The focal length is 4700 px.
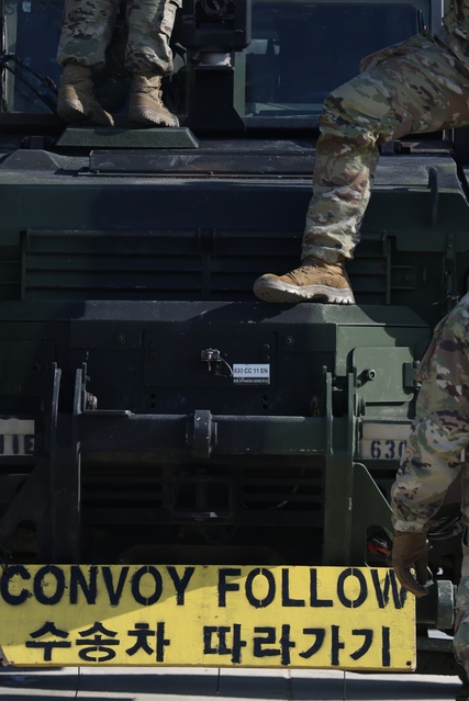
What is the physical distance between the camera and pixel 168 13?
629 inches

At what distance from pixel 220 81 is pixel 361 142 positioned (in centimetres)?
254

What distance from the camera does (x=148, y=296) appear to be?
13.9 meters

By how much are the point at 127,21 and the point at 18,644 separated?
12.0 feet

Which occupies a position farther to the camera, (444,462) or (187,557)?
(187,557)

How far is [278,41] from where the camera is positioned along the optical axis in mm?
16655

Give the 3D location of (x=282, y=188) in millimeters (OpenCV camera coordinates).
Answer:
(148, -497, 14360)

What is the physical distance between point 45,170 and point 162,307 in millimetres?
1150

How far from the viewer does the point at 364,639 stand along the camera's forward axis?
43.0ft

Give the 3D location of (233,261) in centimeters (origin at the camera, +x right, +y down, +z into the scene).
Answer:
(0, -27, 1406)

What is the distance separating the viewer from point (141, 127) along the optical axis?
15725mm

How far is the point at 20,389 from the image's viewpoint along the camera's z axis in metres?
13.5

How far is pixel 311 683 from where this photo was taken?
2026 centimetres

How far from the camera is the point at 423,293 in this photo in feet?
46.3

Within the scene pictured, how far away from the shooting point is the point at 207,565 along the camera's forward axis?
13.4m

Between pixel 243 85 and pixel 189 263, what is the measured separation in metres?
2.57

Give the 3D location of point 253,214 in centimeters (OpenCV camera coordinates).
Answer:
(6, -41, 1416)

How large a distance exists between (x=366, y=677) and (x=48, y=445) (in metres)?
7.73

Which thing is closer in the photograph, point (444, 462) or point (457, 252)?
point (444, 462)

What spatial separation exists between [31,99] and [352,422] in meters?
3.46

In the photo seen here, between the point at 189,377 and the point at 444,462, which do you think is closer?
the point at 444,462
